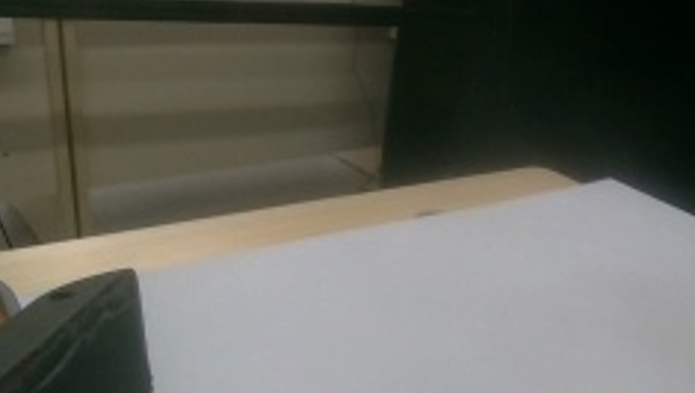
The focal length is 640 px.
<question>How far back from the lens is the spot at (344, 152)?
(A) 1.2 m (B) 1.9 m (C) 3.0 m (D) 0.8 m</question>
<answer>B</answer>
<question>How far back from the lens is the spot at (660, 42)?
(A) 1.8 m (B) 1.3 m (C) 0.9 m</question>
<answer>B</answer>
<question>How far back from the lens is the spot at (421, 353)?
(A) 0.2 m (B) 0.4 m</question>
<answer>B</answer>
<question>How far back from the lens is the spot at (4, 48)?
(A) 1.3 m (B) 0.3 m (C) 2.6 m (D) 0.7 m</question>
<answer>A</answer>
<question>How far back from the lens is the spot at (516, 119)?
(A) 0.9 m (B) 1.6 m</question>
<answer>B</answer>
